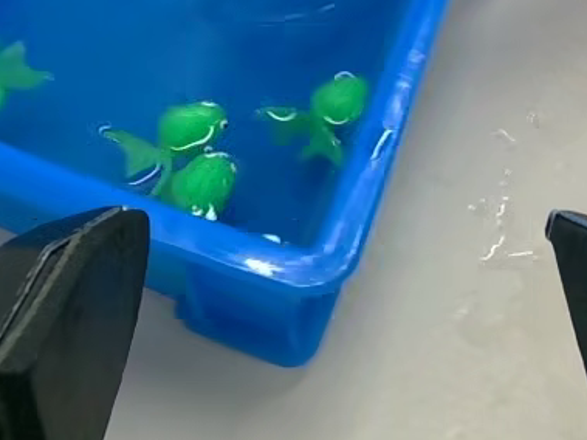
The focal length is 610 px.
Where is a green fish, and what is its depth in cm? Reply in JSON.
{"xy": [202, 186], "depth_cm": 18.7}
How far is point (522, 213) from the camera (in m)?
0.23
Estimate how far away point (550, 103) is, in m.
0.26
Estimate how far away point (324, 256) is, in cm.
13.4
